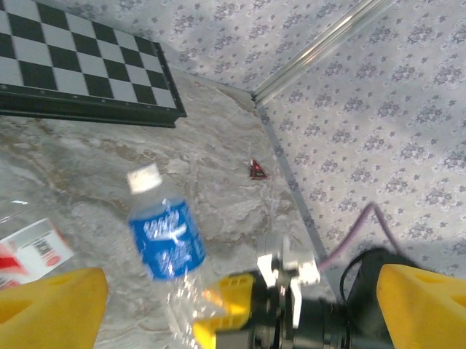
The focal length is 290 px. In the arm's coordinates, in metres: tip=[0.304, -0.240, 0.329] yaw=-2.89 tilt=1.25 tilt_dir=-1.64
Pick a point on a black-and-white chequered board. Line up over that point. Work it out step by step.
Black-and-white chequered board: at (81, 69)
Spot straight below the gripper: below the image
Gap right in the image ≈ -0.081 m
Gap up in the image ≈ 0.355 m
Image right, in the arm's axes = (cos(yaw), sin(yaw)) = (cos(-2.89), sin(-2.89)) = (-0.969, -0.249)
Image up, in the arm's axes = (-sin(yaw), cos(yaw)) = (0.249, -0.969)
Move = gap right × image right + gap up × image up = -0.081 × (-0.969, -0.249) + 0.355 × (0.249, -0.969) = (0.167, -0.324) m
Target = tip + move = (0.304, -0.240) + (0.167, -0.324) = (0.471, -0.564) m
Length of the move = √(0.167² + (-0.324)²) = 0.365 m
Lined up before the move (within 0.02 m)? 0.365 ≥ 0.02, so no
